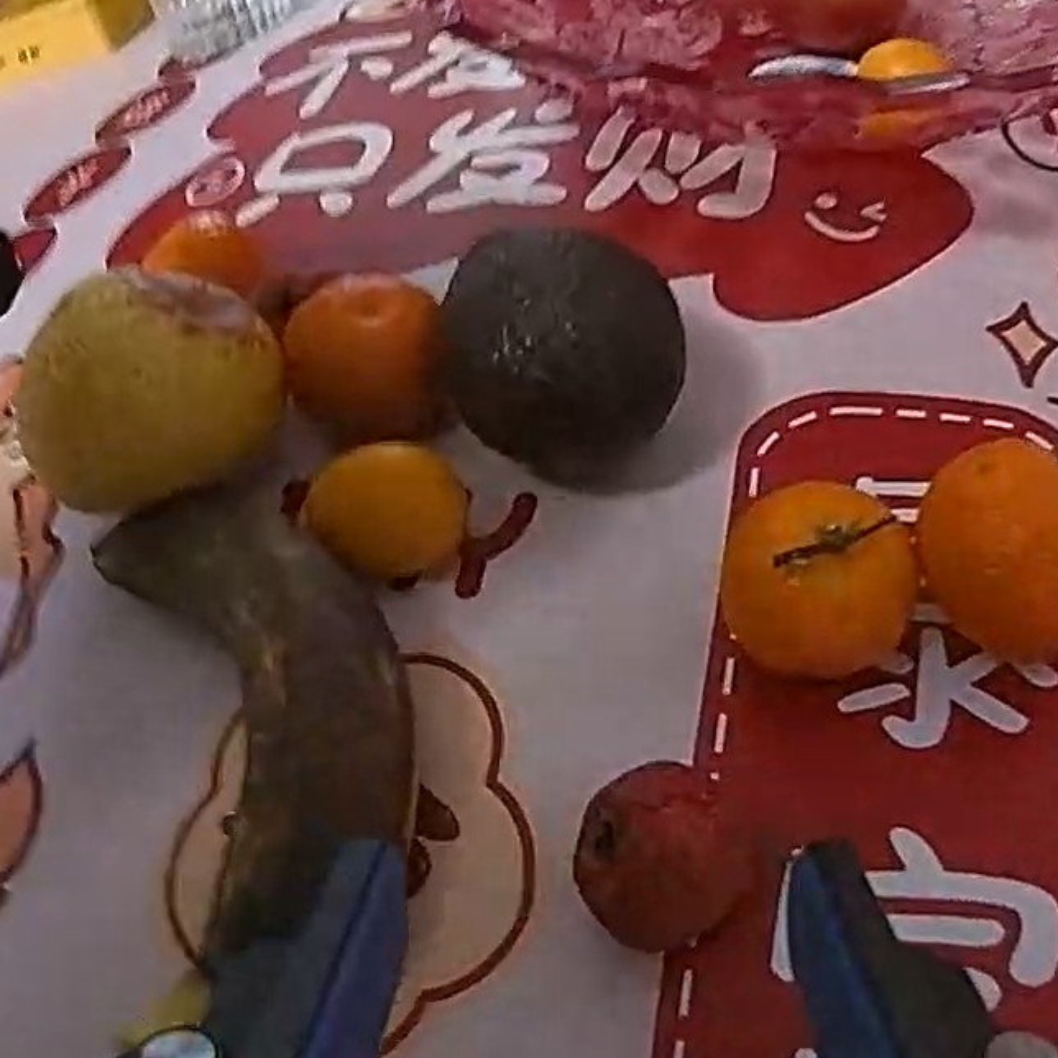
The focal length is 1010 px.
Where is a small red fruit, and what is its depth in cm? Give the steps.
Location: (653, 856)
Opposite edges: (603, 929), (718, 786)
Size in pixels = √((718 - 603)² + (929 - 786)²) = 184 px
Physical size ≈ 3.2 cm
Depth = focal length · physical size / size in pixels = 1010 · 3.2 / 184 = 17.6 cm
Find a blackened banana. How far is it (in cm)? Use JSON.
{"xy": [303, 697], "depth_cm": 18.4}
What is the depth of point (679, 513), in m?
0.233
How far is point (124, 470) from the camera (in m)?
0.211
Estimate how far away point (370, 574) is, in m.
0.223
